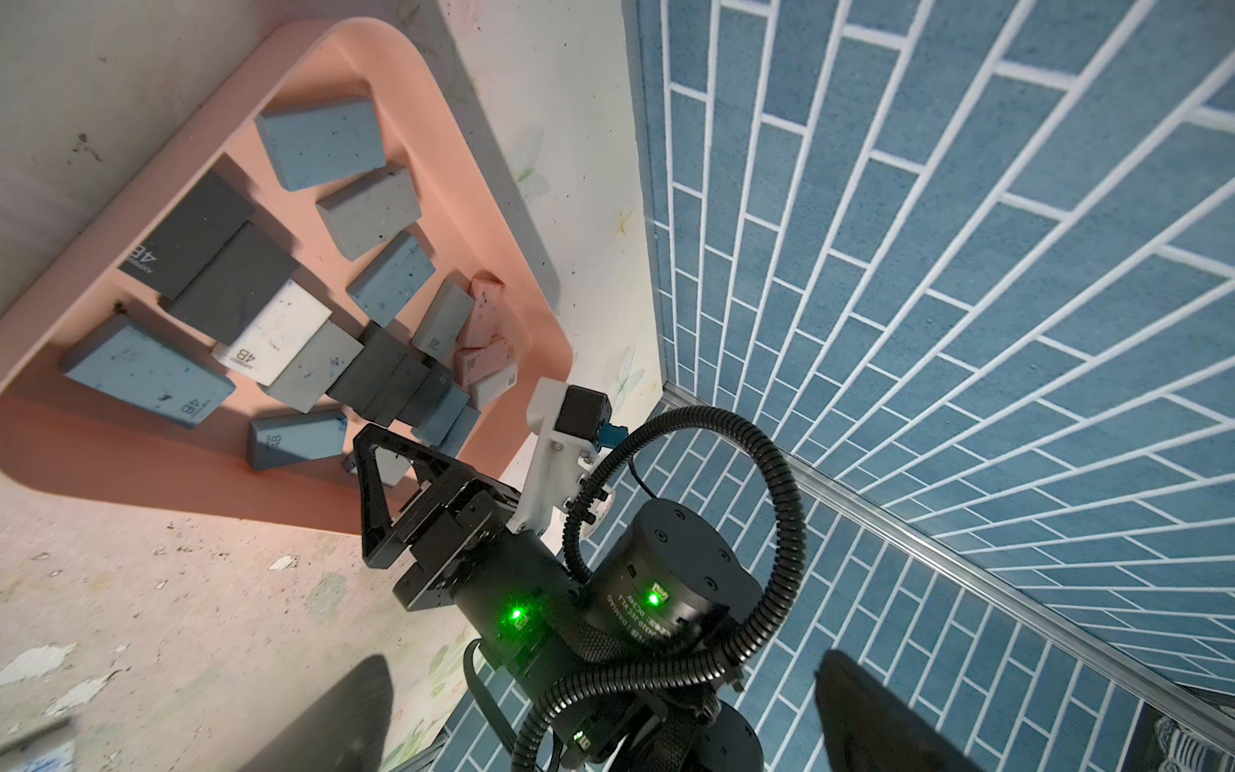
Is the white eraser at column 293, row 314 closest to the left or right edge of the photo?

Left

Which half of the photo should I crop off to keep the white eraser at column 293, row 314, right or left?

Right

